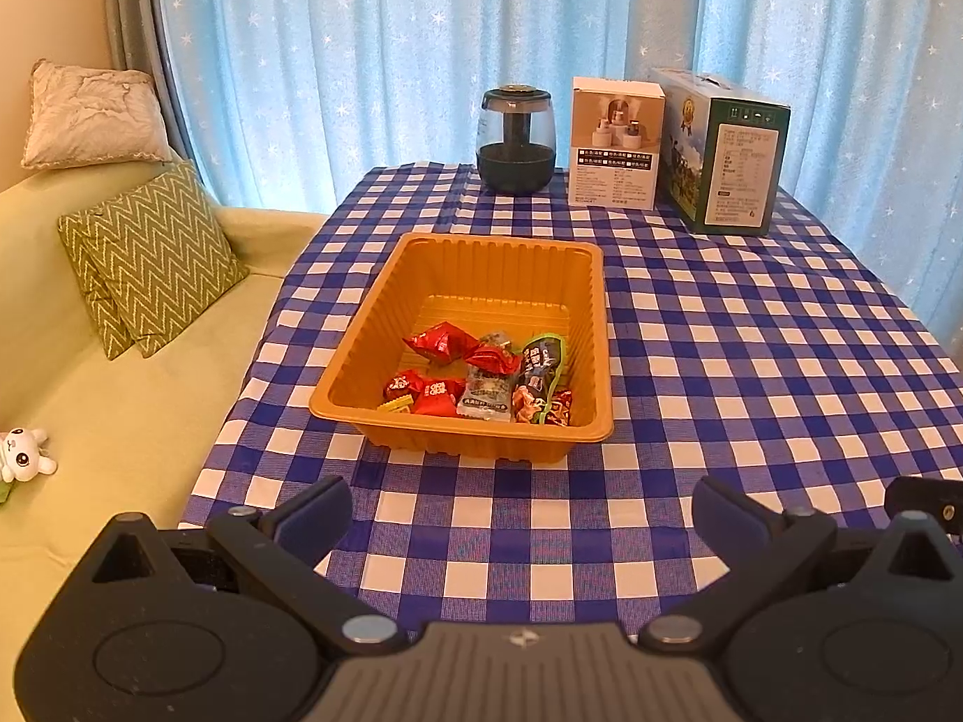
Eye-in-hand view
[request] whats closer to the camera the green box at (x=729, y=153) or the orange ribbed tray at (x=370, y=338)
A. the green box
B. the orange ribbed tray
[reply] B
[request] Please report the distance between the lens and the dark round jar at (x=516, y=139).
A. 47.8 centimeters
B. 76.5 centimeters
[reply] B
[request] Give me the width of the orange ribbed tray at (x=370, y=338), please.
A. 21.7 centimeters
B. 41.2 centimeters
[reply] A
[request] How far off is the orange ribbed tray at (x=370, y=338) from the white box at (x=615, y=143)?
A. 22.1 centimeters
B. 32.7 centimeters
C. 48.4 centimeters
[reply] C
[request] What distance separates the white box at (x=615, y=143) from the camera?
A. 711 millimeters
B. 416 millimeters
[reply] A
